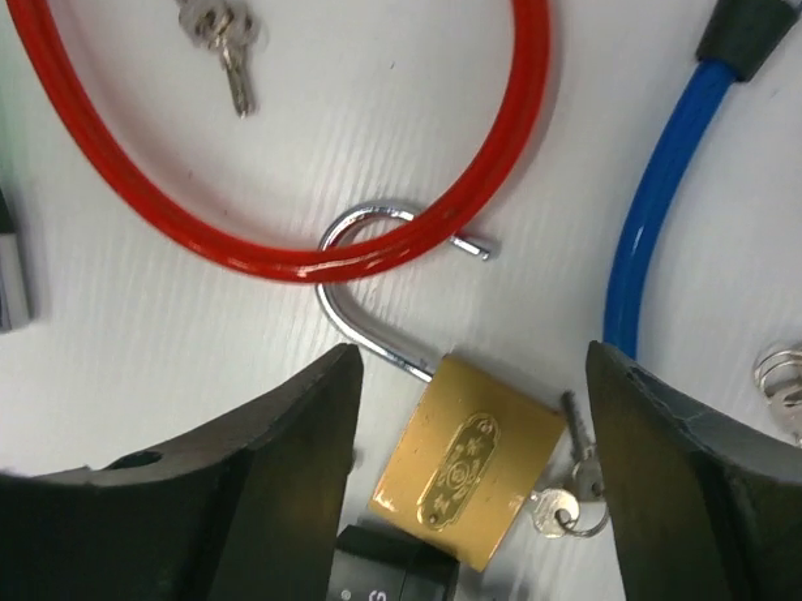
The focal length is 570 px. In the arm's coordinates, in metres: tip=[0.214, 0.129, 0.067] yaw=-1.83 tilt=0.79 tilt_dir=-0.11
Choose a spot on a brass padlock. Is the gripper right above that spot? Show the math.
Brass padlock: pixel (480, 437)
Going straight down, the gripper lands at: (499, 318)
Offset right in the picture ≈ -0.005 m
Offset up in the picture ≈ -0.041 m
Picture right, in the arm's axes = (cos(yaw), sin(yaw)) = (cos(-1.83), sin(-1.83)) = (-0.256, -0.967)
Picture up, in the arm's axes = (-sin(yaw), cos(yaw)) = (0.967, -0.256)
Move = offset right * picture right + offset up * picture up = -0.005 * (-0.256, -0.967) + (-0.041) * (0.967, -0.256) = (-0.038, 0.015) m
Goal = tip + move = (0.214, 0.129) + (-0.038, 0.015) = (0.176, 0.144) m
Distance to move = sqrt((-0.038)^2 + 0.015^2) = 0.041 m
Lined up (within 0.02 m)? 0.041 >= 0.02, so no
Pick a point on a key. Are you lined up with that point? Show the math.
Key: pixel (798, 406)
Going straight down, the gripper lands at: (499, 318)
Offset right in the picture ≈ 0.105 m
Offset up in the picture ≈ -0.028 m
Picture right, in the arm's axes = (cos(yaw), sin(yaw)) = (cos(-1.83), sin(-1.83)) = (-0.256, -0.967)
Picture up, in the arm's axes = (-sin(yaw), cos(yaw)) = (0.967, -0.256)
Move = offset right * picture right + offset up * picture up = 0.105 * (-0.256, -0.967) + (-0.028) * (0.967, -0.256) = (-0.054, -0.094) m
Goal = tip + move = (0.214, 0.129) + (-0.054, -0.094) = (0.160, 0.035) m
Distance to move = sqrt((-0.054)^2 + (-0.094)^2) = 0.108 m
Lined up (within 0.02 m)? 0.108 >= 0.02, so no
